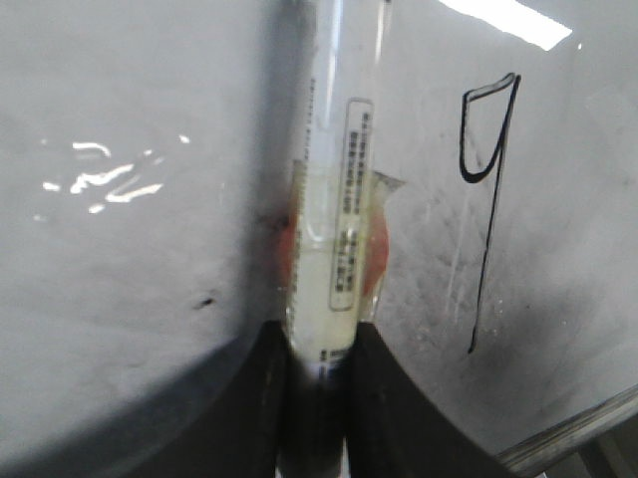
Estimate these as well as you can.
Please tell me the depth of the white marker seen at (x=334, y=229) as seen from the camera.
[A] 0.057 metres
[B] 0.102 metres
B

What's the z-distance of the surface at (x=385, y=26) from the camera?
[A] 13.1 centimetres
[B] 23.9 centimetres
A

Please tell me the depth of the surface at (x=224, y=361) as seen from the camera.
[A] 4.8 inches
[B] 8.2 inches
A

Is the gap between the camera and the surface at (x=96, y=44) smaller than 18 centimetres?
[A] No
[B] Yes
B

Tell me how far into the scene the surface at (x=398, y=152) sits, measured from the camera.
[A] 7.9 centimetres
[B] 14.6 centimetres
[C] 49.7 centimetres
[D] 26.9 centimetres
B

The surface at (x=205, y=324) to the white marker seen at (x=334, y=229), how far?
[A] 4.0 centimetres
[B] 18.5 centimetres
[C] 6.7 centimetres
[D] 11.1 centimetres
A

